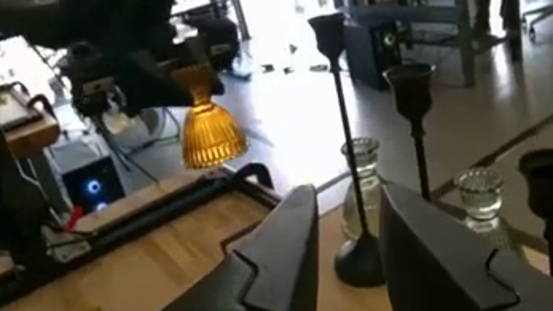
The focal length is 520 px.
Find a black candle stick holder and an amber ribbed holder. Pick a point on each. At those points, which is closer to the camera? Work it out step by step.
Black candle stick holder: pixel (410, 77), depth ≈ 32.4 cm
Amber ribbed holder: pixel (214, 142), depth ≈ 48.8 cm
Comparison: 32.4 < 48.8
Closer: black candle stick holder
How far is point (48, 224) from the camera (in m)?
0.888
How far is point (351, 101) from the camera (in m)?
3.801
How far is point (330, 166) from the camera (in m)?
2.919
